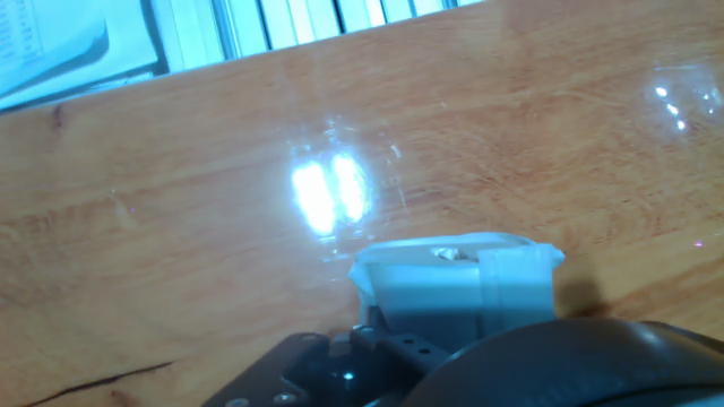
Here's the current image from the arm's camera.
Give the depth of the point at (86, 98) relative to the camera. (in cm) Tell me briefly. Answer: Around 30.8 centimetres.
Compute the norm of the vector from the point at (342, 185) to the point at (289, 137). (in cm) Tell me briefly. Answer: Roughly 4.4 centimetres.
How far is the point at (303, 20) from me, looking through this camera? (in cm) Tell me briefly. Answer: Around 31.6 centimetres.
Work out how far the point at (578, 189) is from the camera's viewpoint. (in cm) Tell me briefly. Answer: Roughly 30.9 centimetres from the viewpoint.
